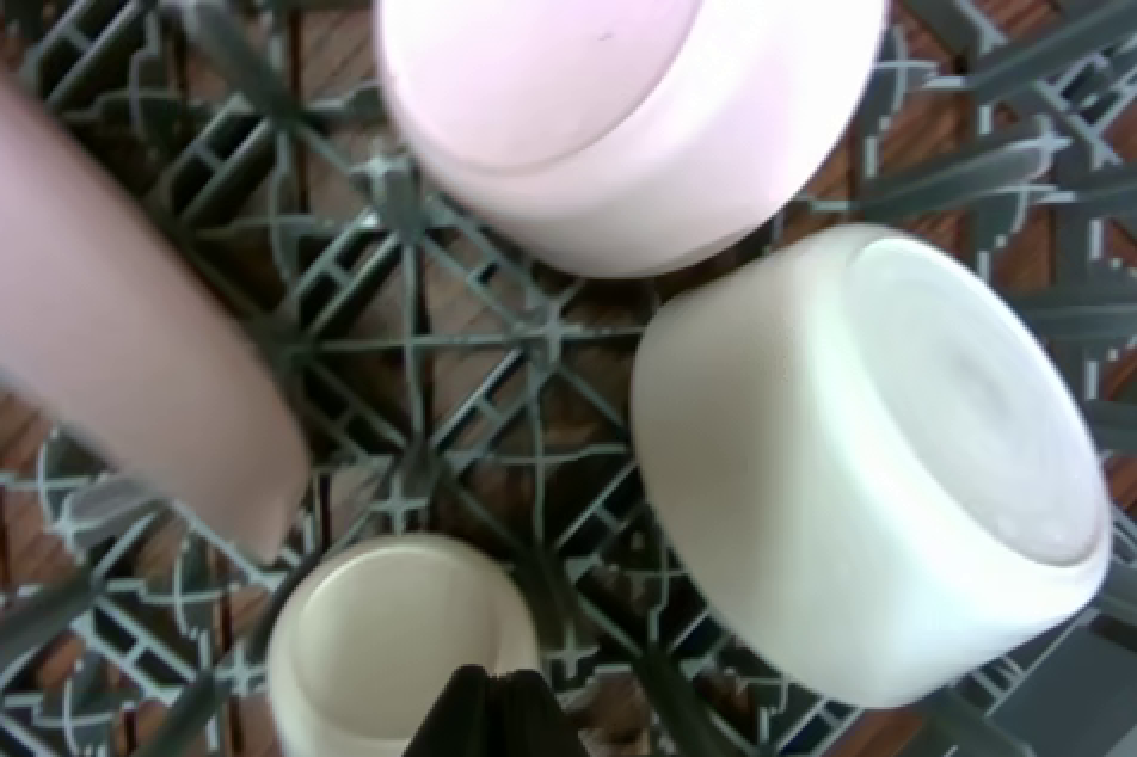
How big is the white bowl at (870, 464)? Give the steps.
Actual size ≈ 9.5 cm
Opposite edges: (760, 263), (976, 664)
Size in pixels = √((976 - 760)² + (664 - 263)²) = 455 px
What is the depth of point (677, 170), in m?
0.161
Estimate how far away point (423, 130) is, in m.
0.170
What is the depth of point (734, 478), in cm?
16.1
